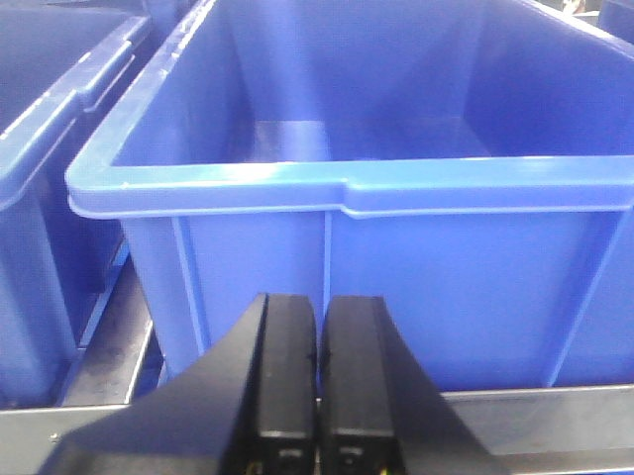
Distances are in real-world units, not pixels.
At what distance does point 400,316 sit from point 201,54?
11.56 inches

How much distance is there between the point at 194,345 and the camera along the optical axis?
0.266 m

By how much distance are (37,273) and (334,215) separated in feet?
0.552

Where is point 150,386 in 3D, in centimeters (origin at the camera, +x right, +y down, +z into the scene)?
(-10.0, 11.0, 31.5)

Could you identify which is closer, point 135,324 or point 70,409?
point 70,409

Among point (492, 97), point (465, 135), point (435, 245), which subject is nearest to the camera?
point (435, 245)

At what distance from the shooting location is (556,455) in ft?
0.987

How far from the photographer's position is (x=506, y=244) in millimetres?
231

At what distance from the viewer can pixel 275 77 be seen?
642 mm

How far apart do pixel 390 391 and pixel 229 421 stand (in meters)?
0.030

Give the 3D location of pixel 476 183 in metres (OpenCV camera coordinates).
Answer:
(0.070, -0.013, 0.201)

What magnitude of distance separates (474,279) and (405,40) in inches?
17.89

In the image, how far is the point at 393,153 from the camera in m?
0.597

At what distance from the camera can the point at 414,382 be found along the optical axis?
3.41 inches

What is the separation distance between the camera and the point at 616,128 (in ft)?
1.184

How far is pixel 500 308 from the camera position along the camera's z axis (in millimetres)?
259

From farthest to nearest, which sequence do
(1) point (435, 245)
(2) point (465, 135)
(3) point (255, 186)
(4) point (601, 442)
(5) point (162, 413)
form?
(2) point (465, 135), (4) point (601, 442), (1) point (435, 245), (3) point (255, 186), (5) point (162, 413)

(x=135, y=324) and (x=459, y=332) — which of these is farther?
(x=135, y=324)

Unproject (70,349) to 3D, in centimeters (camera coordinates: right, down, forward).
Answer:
(-15.0, 8.6, 31.3)

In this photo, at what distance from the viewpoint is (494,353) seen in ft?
0.926

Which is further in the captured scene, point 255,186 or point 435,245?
point 435,245

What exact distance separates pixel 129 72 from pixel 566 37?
14.53 inches

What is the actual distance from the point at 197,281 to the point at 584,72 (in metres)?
0.355
